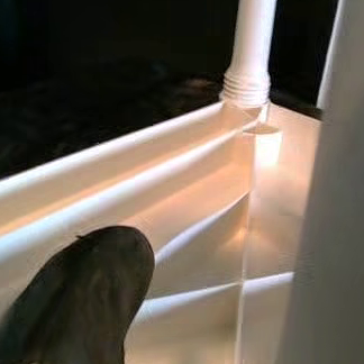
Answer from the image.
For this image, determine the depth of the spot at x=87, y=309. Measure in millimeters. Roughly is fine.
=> 72 mm.
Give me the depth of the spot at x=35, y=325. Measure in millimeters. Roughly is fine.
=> 67 mm.
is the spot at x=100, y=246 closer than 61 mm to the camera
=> Nope.
